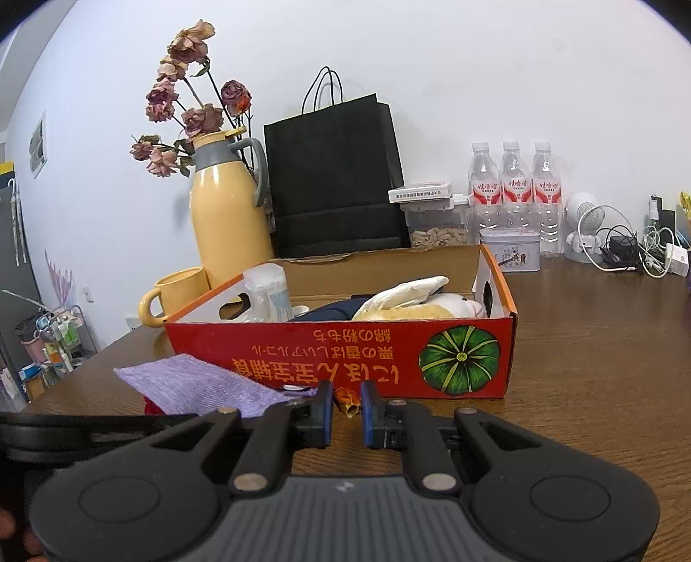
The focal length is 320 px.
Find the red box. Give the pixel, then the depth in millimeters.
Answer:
[346, 359], 244 millimeters

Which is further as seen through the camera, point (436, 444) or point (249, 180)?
point (249, 180)

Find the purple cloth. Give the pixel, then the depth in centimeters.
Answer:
[199, 385], 23.7 centimeters

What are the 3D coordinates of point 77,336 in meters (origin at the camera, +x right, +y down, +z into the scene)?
(-1.465, 0.138, 1.286)

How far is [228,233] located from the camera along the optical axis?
0.51 m

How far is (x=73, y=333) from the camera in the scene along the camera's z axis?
1.26 m

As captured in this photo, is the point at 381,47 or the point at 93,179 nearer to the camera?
the point at 381,47

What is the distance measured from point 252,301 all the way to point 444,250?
9.90 inches

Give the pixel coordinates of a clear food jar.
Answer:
(436, 225)

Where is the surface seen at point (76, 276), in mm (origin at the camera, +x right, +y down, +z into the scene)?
(-1467, -191, 1277)

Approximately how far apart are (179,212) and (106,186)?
50.1 cm

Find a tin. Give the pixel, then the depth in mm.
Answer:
(510, 251), 472 mm

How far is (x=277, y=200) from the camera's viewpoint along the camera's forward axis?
0.62 metres

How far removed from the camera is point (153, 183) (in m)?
0.85

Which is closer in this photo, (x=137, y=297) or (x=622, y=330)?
(x=622, y=330)

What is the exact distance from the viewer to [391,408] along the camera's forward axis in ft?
0.33

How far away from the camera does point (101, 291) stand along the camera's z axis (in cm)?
121.1

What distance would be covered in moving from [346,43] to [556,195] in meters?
0.54

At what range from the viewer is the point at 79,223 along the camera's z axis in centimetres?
110.7

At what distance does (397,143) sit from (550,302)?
43.5 centimetres

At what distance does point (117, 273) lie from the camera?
1100 millimetres
